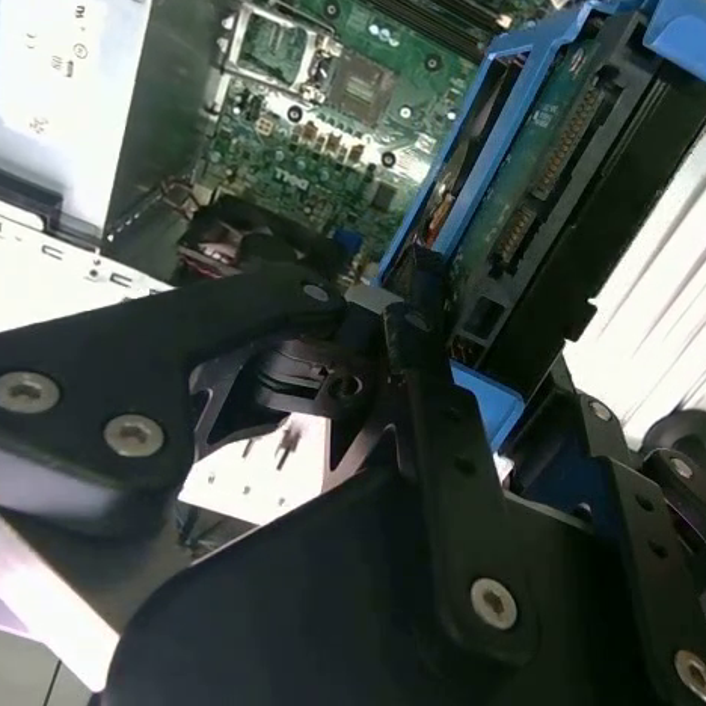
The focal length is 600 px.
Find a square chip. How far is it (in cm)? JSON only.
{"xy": [364, 83], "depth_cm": 41.9}
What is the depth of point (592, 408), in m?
0.126
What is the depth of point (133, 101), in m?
0.299
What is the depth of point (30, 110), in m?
0.298
